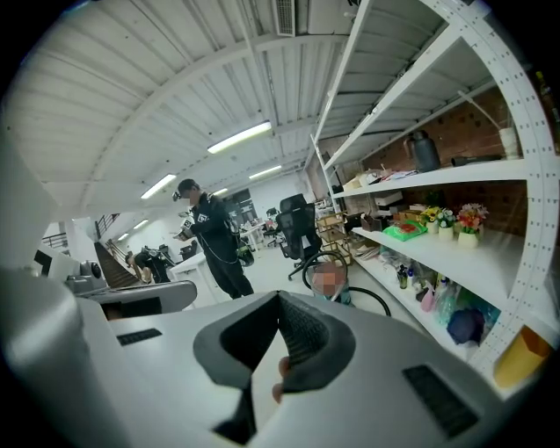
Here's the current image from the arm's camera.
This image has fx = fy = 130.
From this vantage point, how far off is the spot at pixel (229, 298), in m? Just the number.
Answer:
1.842
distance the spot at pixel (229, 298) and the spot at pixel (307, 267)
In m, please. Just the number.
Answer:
1.396
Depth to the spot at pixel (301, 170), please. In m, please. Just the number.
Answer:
5.000
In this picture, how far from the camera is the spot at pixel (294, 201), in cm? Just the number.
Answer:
155.6
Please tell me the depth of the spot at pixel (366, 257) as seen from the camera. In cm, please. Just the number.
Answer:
139.1
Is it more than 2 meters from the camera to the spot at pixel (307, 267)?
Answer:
Nope.
